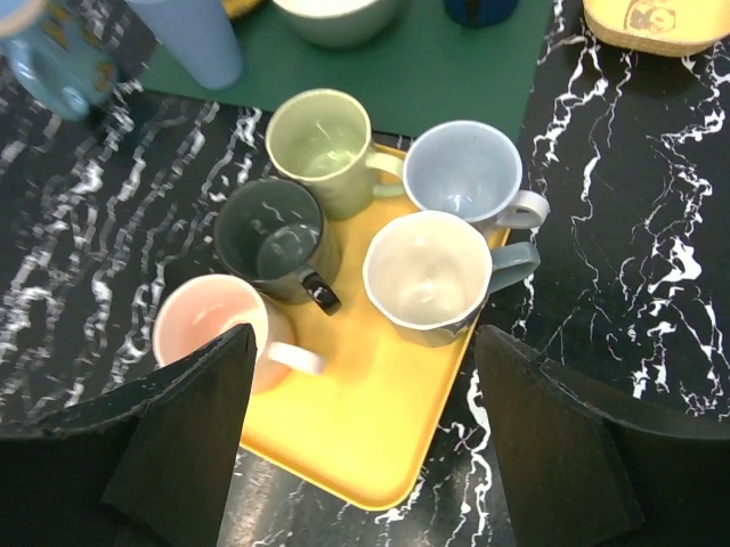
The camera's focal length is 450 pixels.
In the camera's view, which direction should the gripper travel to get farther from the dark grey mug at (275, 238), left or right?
Right
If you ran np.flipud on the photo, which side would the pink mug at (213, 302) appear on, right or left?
Left
